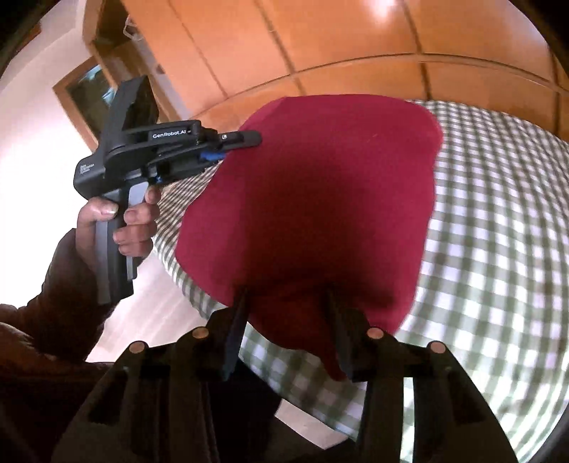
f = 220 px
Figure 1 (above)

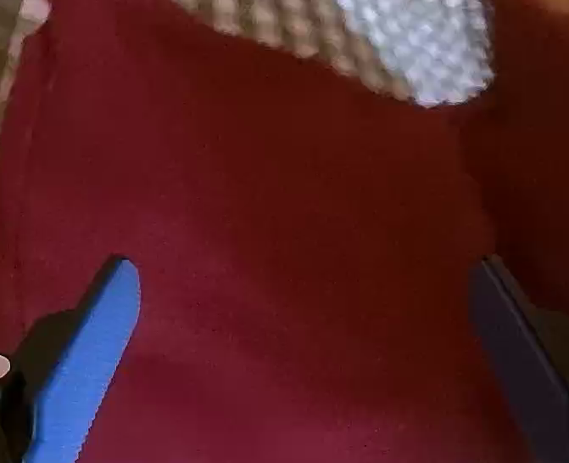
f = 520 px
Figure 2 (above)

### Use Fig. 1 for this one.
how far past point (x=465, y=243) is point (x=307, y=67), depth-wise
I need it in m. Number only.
0.337

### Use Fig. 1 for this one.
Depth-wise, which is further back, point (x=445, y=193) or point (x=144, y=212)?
point (x=445, y=193)

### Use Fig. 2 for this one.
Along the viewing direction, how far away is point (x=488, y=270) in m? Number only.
0.105

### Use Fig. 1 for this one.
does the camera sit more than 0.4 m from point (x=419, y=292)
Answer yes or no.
no

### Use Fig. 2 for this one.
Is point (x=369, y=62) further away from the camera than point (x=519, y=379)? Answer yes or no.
yes

